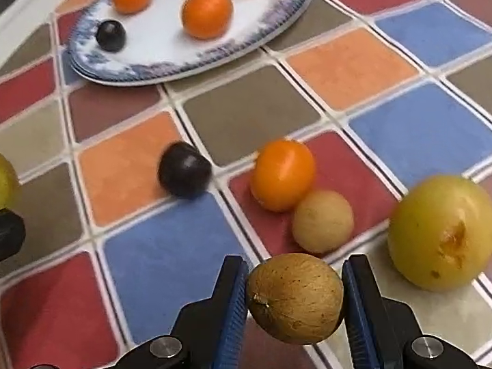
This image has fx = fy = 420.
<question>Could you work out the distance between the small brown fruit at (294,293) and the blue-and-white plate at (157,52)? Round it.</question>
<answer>25 cm</answer>
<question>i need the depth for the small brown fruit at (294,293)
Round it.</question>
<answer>10 cm</answer>
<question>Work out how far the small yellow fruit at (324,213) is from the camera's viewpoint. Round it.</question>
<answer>18 cm</answer>
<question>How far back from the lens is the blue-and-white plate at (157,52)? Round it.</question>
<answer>30 cm</answer>
